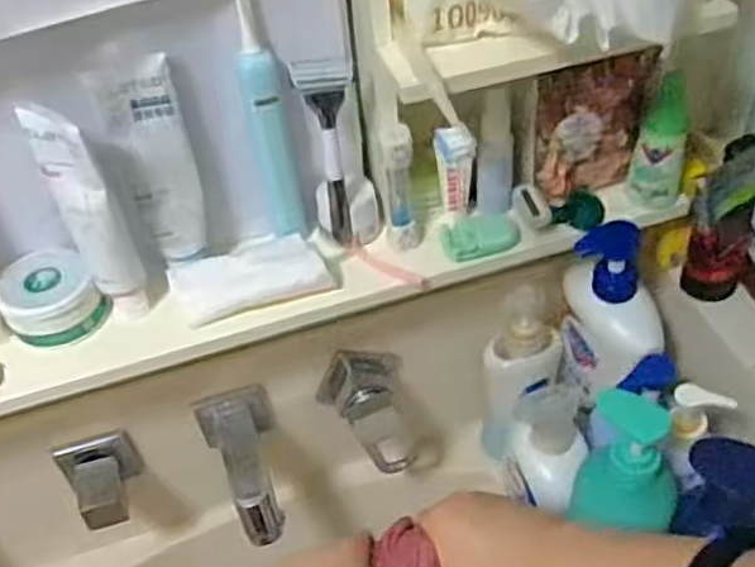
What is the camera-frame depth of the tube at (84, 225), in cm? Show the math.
Edge pixels: (32, 104), (139, 318)
True size across the line of sight ≈ 15.9 cm
Apparent size = √((139 − 32)² + (318 − 104)²) = 239 px
Focal length ≈ 790 px
Distance = focal length × true size / apparent size = 790 × 15.9 / 239 = 52.6 cm
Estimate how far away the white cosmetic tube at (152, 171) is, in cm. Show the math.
Edge pixels: (120, 58), (199, 257)
True size across the line of sight ≈ 14.5 cm
Apparent size = √((199 − 120)² + (257 − 58)²) = 214 px
Distance = focal length × true size / apparent size = 790 × 14.5 / 214 = 53.5 cm
